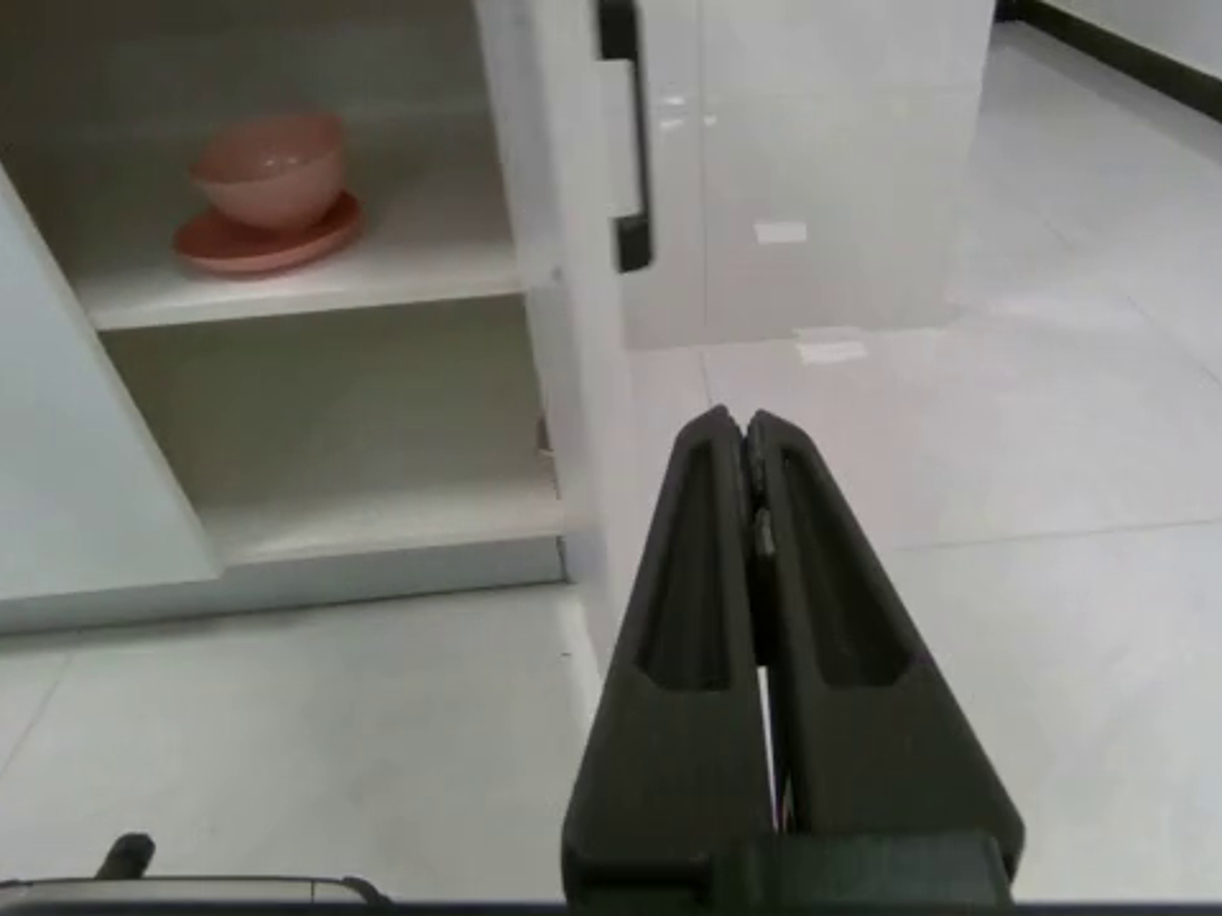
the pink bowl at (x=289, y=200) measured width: 142 millimeters
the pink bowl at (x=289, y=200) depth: 756 millimeters
